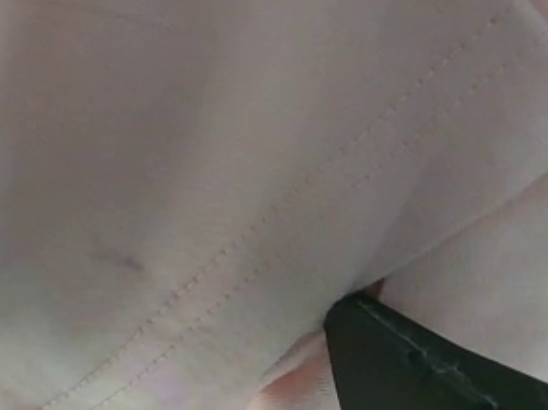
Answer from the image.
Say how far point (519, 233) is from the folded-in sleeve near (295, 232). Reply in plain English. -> The Euclidean distance from point (519, 233) to the folded-in sleeve near (295, 232) measures 0.041 metres.
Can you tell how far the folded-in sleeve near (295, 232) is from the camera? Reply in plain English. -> The distance between the camera and the folded-in sleeve near (295, 232) comes out to 0.137 metres.
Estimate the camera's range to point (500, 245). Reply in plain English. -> The camera depth at point (500, 245) is 0.144 metres.
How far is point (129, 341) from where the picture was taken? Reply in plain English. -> The distance between the lens and point (129, 341) is 0.145 metres.
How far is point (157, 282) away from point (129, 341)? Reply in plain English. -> The distance of point (157, 282) from point (129, 341) is about 0.015 metres.
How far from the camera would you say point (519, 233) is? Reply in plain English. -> Looking through the camera, point (519, 233) is about 0.144 metres away.
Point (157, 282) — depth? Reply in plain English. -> The picture puts point (157, 282) at a depth of 0.141 metres.
